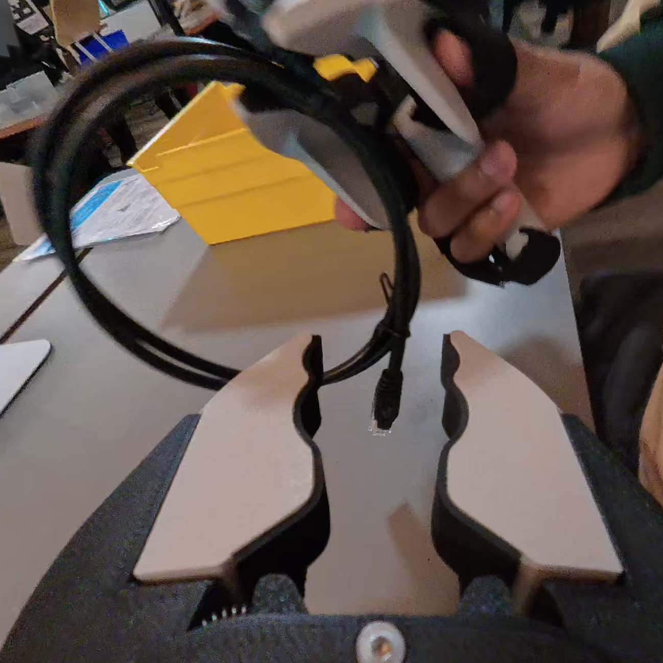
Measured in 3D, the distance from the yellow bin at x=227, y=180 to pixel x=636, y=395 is 38.3 centimetres.
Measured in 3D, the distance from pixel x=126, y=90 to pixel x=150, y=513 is 11.1 centimetres.
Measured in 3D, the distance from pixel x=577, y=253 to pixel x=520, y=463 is 142.4 centimetres.
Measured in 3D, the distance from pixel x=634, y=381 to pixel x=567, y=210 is 12.2 centimetres.
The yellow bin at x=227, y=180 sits 41.8 centimetres from the camera.
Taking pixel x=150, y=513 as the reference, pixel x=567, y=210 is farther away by 13.4 centimetres.
